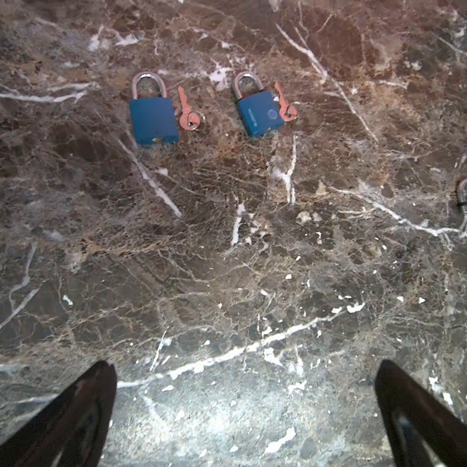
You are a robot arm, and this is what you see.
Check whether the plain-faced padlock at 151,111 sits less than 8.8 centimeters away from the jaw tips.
nope

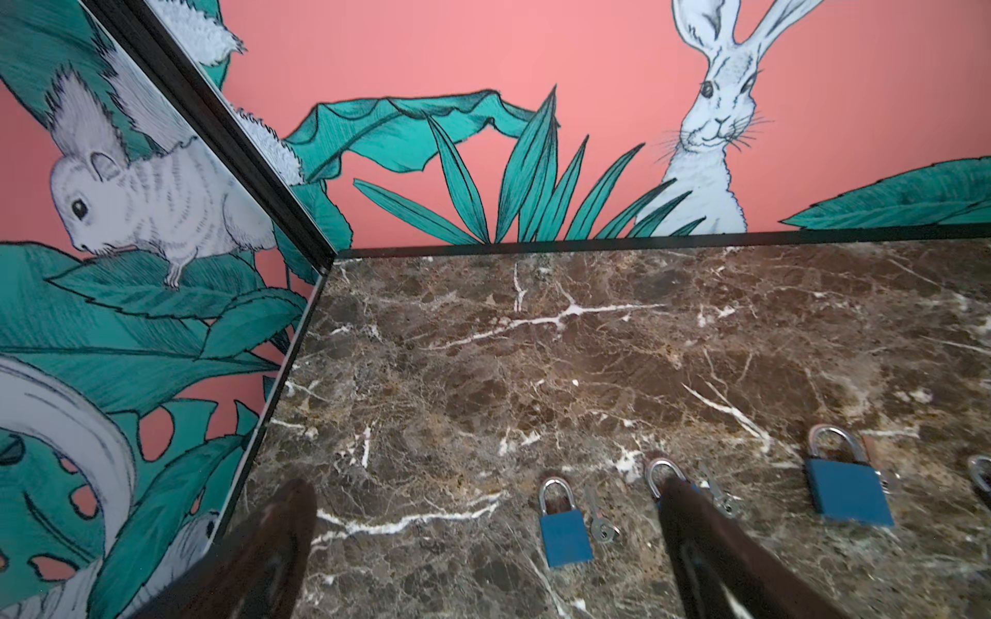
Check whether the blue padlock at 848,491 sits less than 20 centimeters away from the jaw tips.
nope

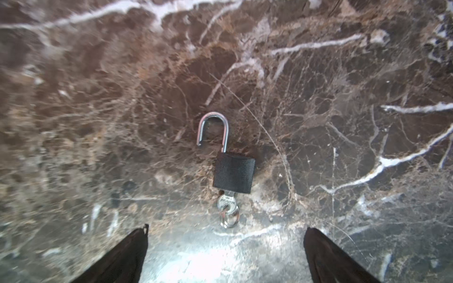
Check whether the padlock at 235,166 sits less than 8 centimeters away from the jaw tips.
yep

